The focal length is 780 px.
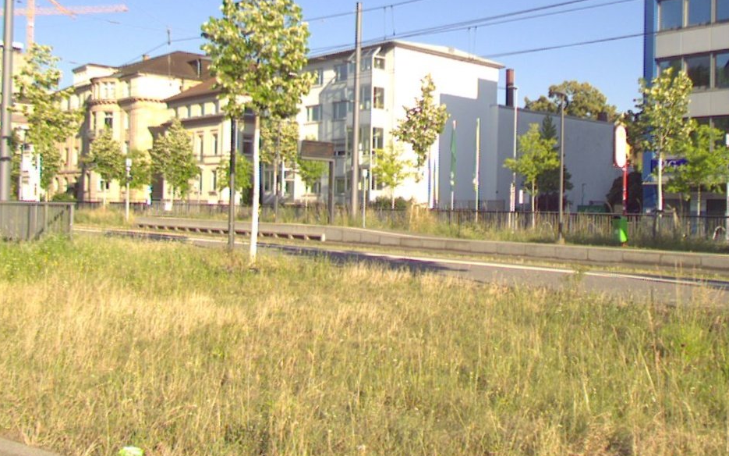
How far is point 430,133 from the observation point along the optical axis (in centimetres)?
2987

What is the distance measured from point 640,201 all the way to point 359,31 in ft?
69.4

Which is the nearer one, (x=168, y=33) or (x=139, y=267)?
(x=139, y=267)

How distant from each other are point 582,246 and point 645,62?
72.2 feet

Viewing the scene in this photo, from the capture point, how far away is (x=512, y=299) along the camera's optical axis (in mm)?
9561

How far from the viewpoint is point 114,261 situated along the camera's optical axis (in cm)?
1458

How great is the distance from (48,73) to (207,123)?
58424mm

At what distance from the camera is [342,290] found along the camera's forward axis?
11.0 meters

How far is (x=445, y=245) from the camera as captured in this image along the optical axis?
23767 millimetres

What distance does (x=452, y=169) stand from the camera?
57884mm

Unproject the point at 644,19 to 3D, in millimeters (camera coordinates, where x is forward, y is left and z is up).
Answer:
(42235, -15552, 11200)

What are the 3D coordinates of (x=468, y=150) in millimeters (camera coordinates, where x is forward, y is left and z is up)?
(64024, -8635, 6242)

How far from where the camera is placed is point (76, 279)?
38.6ft

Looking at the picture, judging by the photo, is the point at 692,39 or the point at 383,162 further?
the point at 383,162

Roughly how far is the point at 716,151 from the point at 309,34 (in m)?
28.2

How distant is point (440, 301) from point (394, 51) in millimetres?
50315

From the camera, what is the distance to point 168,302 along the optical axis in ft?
35.4

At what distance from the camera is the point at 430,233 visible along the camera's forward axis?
1144 inches

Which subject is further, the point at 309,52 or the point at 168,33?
the point at 168,33

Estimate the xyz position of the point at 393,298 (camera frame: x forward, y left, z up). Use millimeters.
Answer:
(10157, -376, -882)

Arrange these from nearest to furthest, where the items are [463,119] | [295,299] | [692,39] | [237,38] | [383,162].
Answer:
[295,299] < [237,38] < [692,39] < [383,162] < [463,119]

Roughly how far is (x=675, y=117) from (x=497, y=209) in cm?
4277

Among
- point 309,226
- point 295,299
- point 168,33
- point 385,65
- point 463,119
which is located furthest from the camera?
point 463,119
